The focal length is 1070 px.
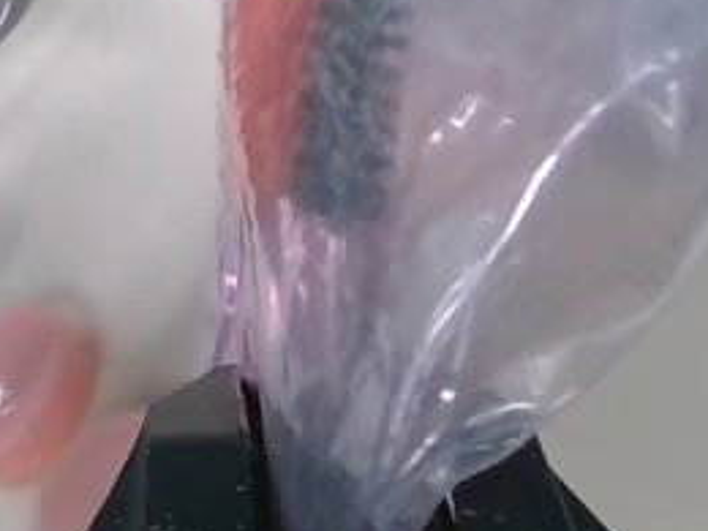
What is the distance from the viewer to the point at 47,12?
460 mm

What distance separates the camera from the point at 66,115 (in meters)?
0.408

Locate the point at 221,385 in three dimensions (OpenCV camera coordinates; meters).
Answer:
(-0.010, 0.009, 0.077)

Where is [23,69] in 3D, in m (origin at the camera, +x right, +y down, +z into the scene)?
(-0.139, -0.083, 0.442)

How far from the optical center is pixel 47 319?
13.04 inches

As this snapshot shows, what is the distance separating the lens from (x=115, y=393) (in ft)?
1.010

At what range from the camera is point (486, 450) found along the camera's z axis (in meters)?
0.070

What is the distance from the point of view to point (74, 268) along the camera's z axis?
352 millimetres

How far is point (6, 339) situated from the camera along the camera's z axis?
33.1 centimetres

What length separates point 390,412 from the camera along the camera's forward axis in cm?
7.0

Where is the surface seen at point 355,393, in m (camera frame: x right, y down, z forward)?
(0.000, 0.008, 0.071)

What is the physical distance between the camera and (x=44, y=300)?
1.146 ft
